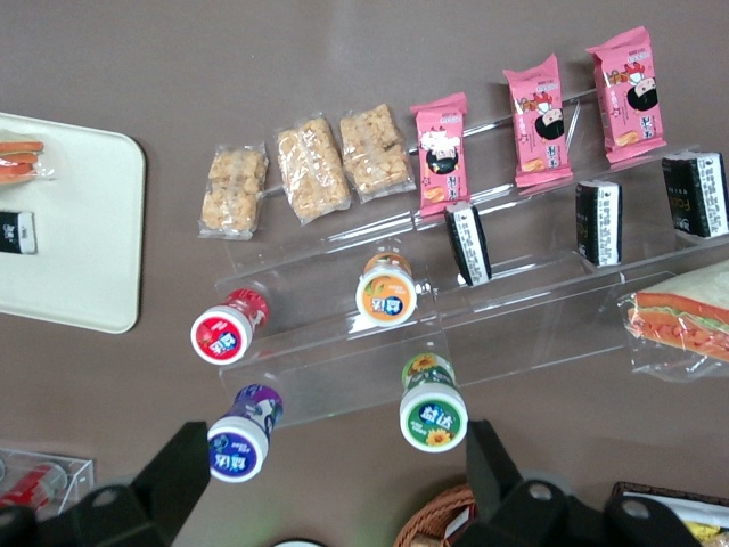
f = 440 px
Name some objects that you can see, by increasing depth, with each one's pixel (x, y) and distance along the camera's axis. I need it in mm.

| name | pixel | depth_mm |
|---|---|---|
| wrapped sandwich | [689, 311] | 346 |
| pink snack package | [624, 67] | 434 |
| packaged rice cracker | [535, 92] | 444 |
| pink snack package | [440, 123] | 458 |
| packaged rice cracker | [376, 160] | 487 |
| packaged rice cracker | [310, 164] | 504 |
| packaged rice cracker | [235, 187] | 510 |
| wrapped sandwich | [18, 153] | 533 |
| clear plastic shelf | [542, 304] | 560 |
| white tray | [84, 272] | 592 |
| brown wicker basket | [433, 519] | 597 |
| clear plastic shelf | [80, 472] | 653 |

